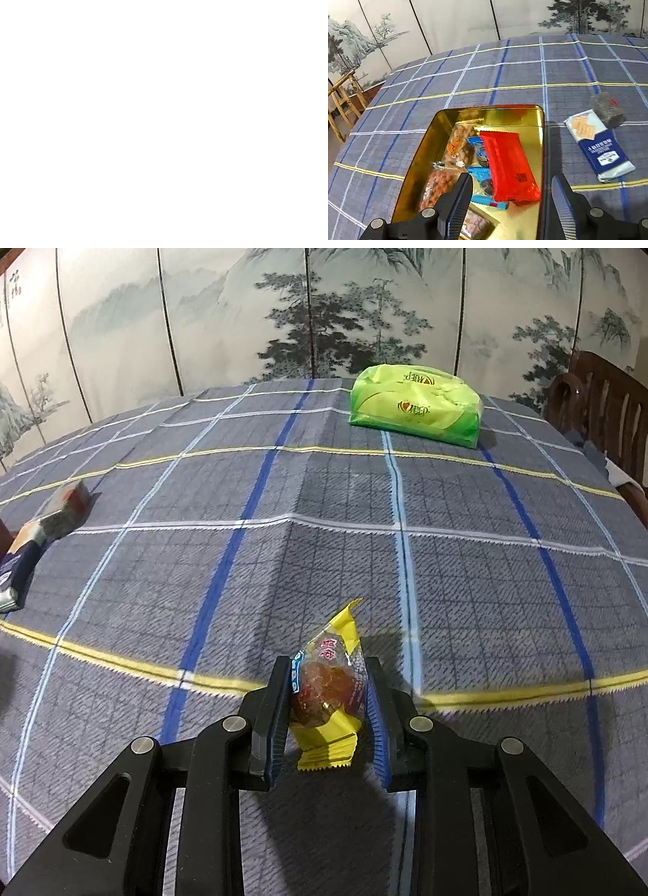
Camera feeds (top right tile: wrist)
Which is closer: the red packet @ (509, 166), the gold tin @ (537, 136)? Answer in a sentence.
Checking the red packet @ (509, 166) against the gold tin @ (537, 136), the one with less depth is the red packet.

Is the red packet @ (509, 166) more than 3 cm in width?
Yes

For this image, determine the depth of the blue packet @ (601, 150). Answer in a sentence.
Looking through the camera, the blue packet @ (601, 150) is about 247 mm away.

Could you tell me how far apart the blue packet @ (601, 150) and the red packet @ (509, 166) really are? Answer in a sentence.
A string stretched from the blue packet @ (601, 150) to the red packet @ (509, 166) would measure 138 mm.

